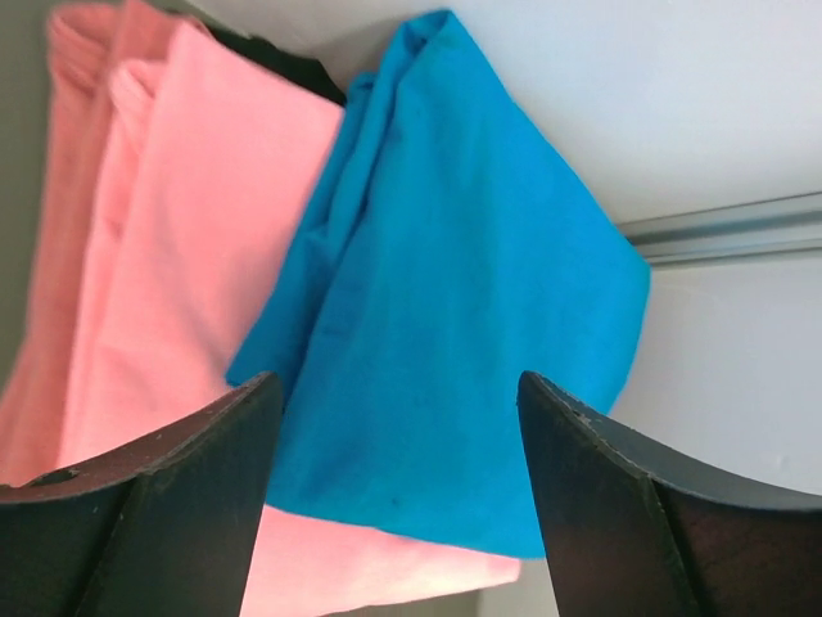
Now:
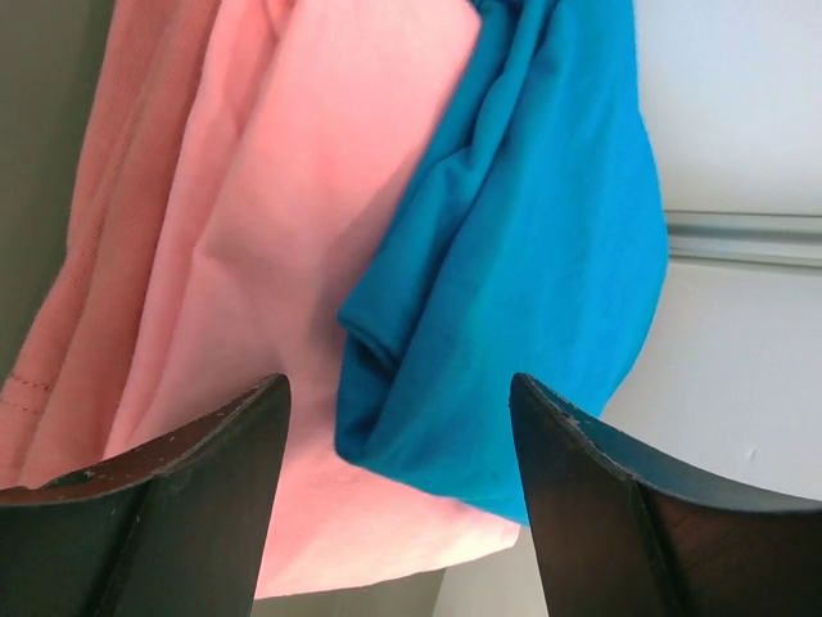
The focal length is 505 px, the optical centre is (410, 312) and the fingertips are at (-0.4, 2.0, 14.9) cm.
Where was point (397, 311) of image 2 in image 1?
[278, 366]
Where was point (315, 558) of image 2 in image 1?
[254, 590]
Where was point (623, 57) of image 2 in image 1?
[488, 105]
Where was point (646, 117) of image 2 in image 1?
[557, 146]
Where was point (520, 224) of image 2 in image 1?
[392, 272]
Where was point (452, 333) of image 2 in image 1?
[324, 375]
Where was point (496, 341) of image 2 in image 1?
[385, 377]
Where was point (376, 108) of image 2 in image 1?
[237, 210]
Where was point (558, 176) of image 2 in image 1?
[435, 223]
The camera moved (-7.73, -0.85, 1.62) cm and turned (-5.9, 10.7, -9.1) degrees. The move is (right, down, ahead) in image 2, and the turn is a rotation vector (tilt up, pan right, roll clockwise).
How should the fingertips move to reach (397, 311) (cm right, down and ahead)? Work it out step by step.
Match in image 1: (278, 366)
Lens distortion: small
With the camera's turn undone = (278, 366) rotated by (5.9, -10.7, 9.1) degrees = (168, 285)
Disparity in x = 168 - 397 = -229 px
Pixels from centre = 168 - 410 = -242 px
Depth = (focal length · move right - pixels from centre · move ahead) / disparity = (505 · (-7.73) - (-242) · 1.62) / (-229) = (-3903.65 - (-392.04)) / (-229) = -3511.61 / (-229) = 15.3 cm
Right of the camera = (x - centre x) · depth / focal length = (397 - 410) · 15.3 / 505 = -0.4 cm
Down from the camera = (y - centre y) · depth / focal length = (311 - 312) · 15.3 / 505 = 0.0 cm
Offset = (right, down, depth) - fingertips = (-0.4, 0.0, 15.3) - (-0.4, 2.0, 14.9) = (0.0, -2.0, 0.4) cm
Between the fingers? no
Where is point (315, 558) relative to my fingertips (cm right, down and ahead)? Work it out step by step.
Match in image 1: (254, 590)
Lens distortion: small
With the camera's turn undone = (254, 590) rotated by (5.9, -10.7, 9.1) degrees = (113, 510)
Disparity in x = 113 - 315 = -202 px
Pixels from centre = 113 - 410 = -297 px
Depth = (focal length · move right - pixels from centre · move ahead) / disparity = (505 · (-7.73) - (-297) · 1.62) / (-202) = (-3903.65 - (-481.14)) / (-202) = -3422.51 / (-202) = 16.9 cm
Right of the camera = (x - centre x) · depth / focal length = (315 - 410) · 16.9 / 505 = -3.2 cm
Down from the camera = (y - centre y) · depth / focal length = (558 - 312) · 16.9 / 505 = 8.2 cm
Offset = (right, down, depth) - fingertips = (-3.2, 8.2, 16.9) - (-0.4, 2.0, 14.9) = (-2.8, 6.2, 2.0) cm
Between the fingers? no
